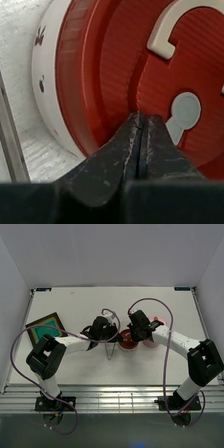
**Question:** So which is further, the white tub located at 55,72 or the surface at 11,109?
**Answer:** I think the surface at 11,109.

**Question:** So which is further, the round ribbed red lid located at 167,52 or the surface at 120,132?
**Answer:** I think the round ribbed red lid located at 167,52.

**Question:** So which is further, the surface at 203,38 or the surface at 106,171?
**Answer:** I think the surface at 203,38.

